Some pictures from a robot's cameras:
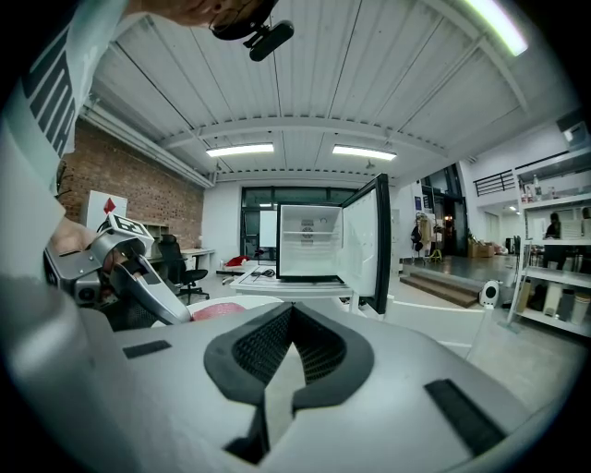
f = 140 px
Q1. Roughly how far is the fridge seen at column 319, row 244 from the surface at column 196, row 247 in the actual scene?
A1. Roughly 3.83 m

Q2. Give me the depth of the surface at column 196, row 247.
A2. Roughly 3.48 m

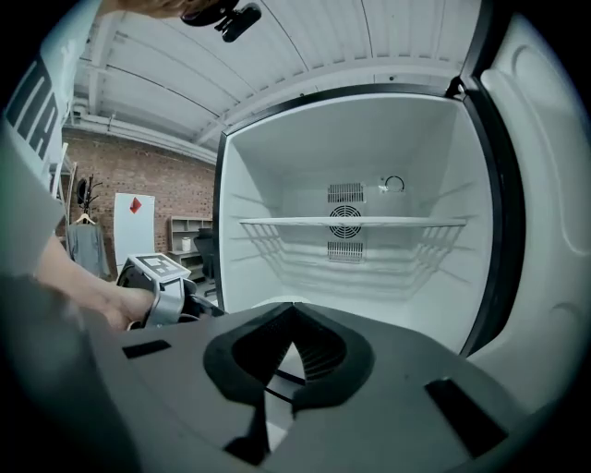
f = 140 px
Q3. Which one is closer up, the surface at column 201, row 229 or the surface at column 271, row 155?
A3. The surface at column 271, row 155

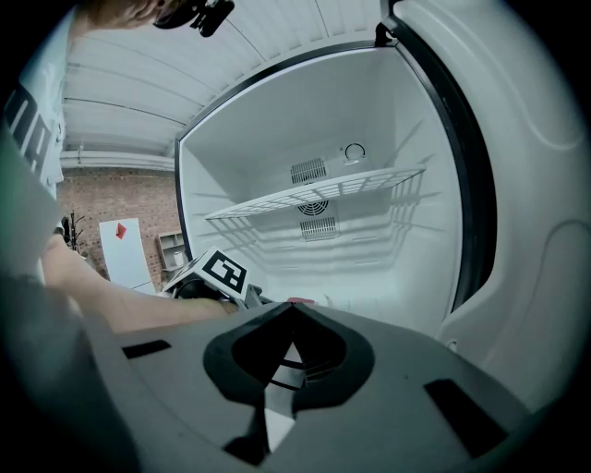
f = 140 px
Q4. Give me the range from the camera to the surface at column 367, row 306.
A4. Roughly 0.27 m

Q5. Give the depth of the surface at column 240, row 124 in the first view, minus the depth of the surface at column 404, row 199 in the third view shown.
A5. 1.59 m

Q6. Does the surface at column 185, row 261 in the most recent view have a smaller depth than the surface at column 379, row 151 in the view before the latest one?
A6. Nope

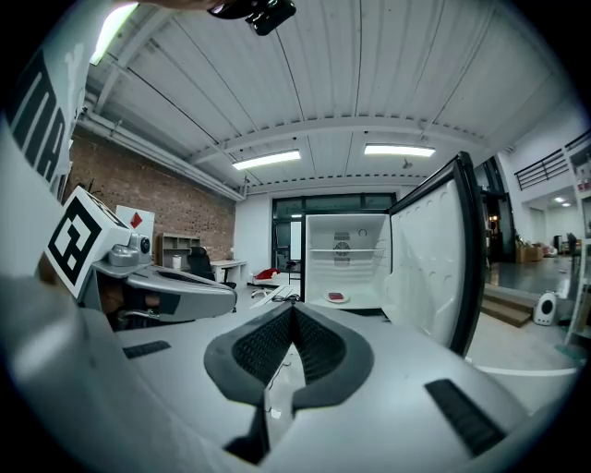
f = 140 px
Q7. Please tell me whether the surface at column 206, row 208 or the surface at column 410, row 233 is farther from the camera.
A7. The surface at column 206, row 208

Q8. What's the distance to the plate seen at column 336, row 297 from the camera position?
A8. Roughly 0.64 m

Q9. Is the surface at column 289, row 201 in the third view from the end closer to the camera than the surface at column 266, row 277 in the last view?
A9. Yep

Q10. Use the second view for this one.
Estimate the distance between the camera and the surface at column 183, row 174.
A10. Roughly 2.18 m

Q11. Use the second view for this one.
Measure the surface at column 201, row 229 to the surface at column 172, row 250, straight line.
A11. Roughly 0.68 m

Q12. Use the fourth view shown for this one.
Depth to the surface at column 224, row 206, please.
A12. Roughly 3.73 m

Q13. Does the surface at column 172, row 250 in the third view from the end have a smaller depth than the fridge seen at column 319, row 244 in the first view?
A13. Nope

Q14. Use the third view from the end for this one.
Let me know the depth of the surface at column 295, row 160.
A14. Roughly 0.28 m

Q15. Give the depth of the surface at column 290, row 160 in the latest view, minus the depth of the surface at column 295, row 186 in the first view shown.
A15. -1.29 m

